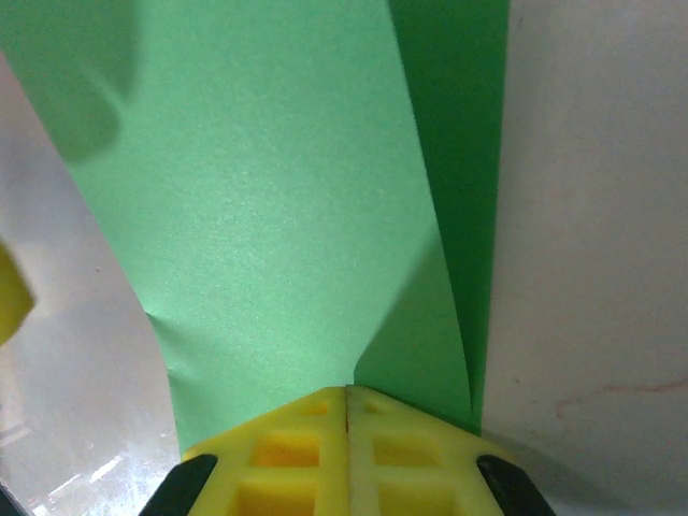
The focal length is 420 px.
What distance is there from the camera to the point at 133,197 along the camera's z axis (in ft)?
0.404

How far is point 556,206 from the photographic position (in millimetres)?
62

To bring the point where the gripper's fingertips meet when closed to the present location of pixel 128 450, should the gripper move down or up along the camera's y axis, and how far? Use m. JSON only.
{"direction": "down", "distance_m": 0.046}

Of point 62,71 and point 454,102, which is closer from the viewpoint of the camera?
point 454,102

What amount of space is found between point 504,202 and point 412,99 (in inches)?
0.87

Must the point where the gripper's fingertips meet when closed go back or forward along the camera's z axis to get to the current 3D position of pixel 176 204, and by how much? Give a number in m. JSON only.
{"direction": "forward", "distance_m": 0.018}

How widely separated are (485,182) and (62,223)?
156 millimetres

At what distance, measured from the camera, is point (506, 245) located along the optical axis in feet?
0.220

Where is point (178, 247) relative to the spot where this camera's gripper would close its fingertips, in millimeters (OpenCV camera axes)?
(-46, -36, 22)

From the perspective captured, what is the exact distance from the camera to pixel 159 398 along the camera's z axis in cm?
14.7

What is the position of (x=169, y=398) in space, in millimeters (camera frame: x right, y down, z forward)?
(-59, 48, 143)

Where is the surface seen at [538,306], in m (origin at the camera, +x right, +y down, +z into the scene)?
(0.031, 0.008, 0.067)

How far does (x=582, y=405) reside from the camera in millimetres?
66

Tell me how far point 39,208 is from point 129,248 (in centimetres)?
6.5

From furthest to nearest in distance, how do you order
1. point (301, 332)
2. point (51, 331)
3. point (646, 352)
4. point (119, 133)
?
1. point (51, 331)
2. point (119, 133)
3. point (301, 332)
4. point (646, 352)

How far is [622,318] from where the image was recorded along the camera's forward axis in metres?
0.060

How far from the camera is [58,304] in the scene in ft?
0.584

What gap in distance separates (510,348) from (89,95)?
0.130 metres

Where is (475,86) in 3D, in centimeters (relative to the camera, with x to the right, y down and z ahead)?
(2.0, -2.5, 6.2)

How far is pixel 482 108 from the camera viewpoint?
0.063 metres

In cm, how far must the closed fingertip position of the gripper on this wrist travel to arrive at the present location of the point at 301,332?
2.0

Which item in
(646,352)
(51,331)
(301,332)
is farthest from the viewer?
(51,331)

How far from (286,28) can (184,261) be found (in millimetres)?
67

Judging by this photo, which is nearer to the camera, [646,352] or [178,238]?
[646,352]

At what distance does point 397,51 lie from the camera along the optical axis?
6.7 centimetres

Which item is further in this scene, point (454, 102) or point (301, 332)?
point (301, 332)

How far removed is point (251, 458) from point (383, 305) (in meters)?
0.036
